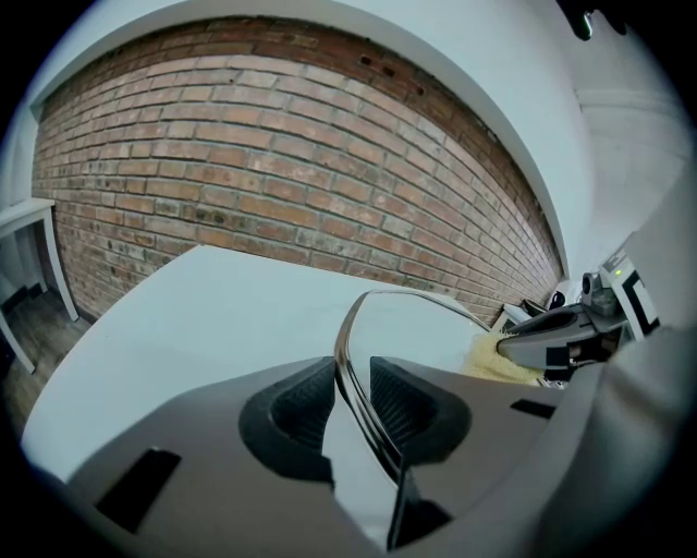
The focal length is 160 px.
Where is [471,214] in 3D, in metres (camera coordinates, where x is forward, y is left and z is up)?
(0.559, -0.491, 0.256)

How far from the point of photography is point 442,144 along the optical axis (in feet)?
1.371

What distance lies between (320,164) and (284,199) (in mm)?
137

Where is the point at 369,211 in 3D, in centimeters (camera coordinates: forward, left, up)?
(47.4, -5.8, 19.6)

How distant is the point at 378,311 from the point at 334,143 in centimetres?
43.9

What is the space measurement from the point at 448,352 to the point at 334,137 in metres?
0.567

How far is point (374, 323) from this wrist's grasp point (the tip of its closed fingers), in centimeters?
17.1

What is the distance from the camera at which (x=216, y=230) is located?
0.387 meters

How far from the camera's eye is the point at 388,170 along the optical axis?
43.0 centimetres

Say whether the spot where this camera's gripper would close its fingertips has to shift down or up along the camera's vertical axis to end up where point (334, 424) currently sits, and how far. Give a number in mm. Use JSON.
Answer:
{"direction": "down", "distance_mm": 72}

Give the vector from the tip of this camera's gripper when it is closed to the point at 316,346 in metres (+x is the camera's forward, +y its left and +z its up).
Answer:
(0.081, 0.050, -0.032)

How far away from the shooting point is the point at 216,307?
0.178 meters

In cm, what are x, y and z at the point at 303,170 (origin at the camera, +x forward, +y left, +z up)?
(38.3, 12.5, 28.2)

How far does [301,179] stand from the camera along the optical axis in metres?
0.392

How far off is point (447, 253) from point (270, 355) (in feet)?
2.251

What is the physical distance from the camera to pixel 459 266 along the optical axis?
2.172ft

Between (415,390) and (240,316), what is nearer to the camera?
(415,390)

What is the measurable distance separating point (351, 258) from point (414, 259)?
0.797ft

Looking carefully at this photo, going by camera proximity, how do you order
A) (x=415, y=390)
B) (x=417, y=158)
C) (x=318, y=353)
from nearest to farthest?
(x=415, y=390)
(x=318, y=353)
(x=417, y=158)

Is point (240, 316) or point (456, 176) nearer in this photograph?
point (240, 316)

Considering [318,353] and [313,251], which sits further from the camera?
[313,251]

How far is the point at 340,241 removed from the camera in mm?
494

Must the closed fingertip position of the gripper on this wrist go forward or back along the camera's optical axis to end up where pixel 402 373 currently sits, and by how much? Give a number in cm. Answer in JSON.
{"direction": "back", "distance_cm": 3.1}

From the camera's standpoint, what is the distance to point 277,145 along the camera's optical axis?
33.8 cm

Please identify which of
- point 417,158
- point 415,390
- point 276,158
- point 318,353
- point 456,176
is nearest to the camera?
point 415,390

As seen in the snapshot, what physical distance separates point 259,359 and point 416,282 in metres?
0.613

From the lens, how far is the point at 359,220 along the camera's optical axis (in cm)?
47.9
